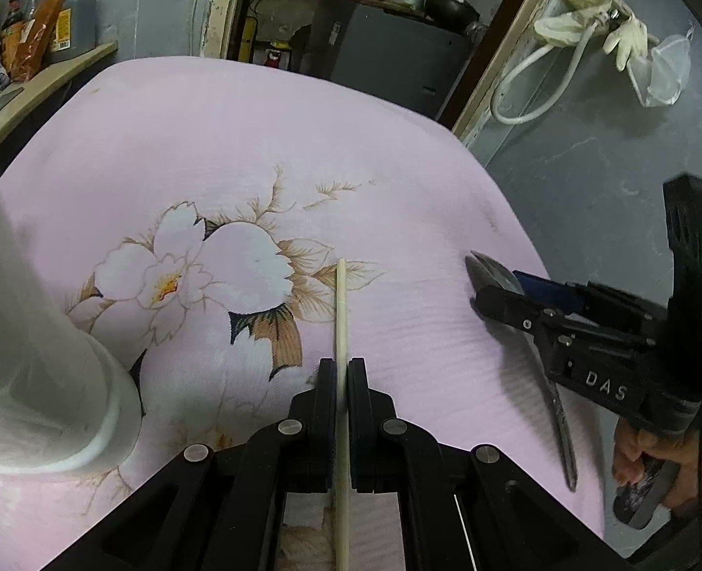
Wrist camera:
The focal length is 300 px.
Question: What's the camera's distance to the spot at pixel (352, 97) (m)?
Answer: The distance between the lens and the spot at pixel (352, 97) is 0.293m.

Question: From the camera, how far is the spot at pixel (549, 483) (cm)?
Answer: Along the camera's viewing axis, the spot at pixel (549, 483) is 11.7cm out.

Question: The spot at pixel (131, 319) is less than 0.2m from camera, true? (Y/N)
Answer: Y

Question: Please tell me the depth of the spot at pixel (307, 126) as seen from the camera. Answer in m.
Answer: From where the picture was taken, the spot at pixel (307, 126) is about 0.221m away.

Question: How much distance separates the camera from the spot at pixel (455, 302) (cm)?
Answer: Relative to the camera, the spot at pixel (455, 302) sits at a depth of 17.0cm.

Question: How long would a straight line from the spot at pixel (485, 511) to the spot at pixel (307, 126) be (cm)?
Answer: The spot at pixel (485, 511) and the spot at pixel (307, 126) sit about 25.8cm from each other.

